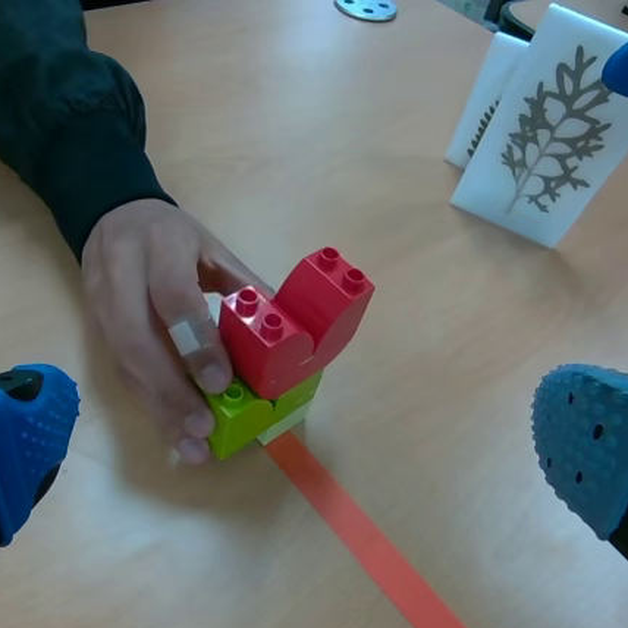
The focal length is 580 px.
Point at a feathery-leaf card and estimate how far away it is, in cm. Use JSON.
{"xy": [540, 138], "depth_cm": 39.4}
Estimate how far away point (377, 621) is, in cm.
25.9
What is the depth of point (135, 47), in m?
0.509
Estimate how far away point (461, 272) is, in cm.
39.9
